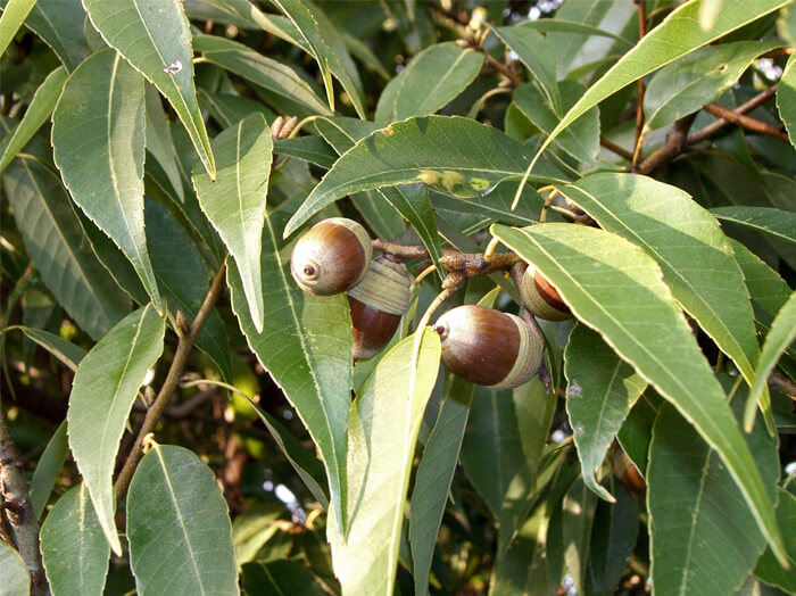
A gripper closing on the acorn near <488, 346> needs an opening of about 16 millimeters.
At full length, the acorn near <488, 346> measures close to 23 millimeters.
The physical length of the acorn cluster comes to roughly 57 millimeters.
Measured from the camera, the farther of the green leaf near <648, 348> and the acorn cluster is the acorn cluster.
